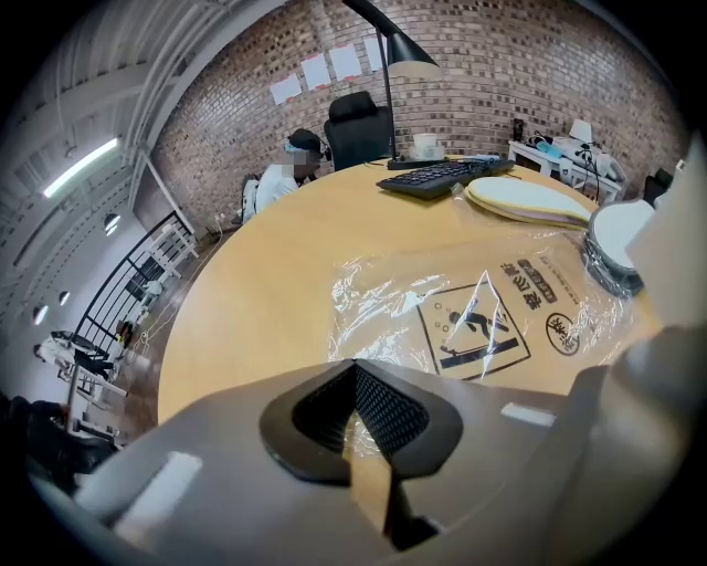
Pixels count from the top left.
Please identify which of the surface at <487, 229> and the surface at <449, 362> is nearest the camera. surface at <449, 362>
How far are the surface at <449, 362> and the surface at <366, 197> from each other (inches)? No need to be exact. 13
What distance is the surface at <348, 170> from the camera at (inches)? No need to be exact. 21
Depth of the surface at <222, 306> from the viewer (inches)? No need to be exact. 8
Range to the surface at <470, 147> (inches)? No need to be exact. 41
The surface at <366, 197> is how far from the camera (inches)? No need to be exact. 13
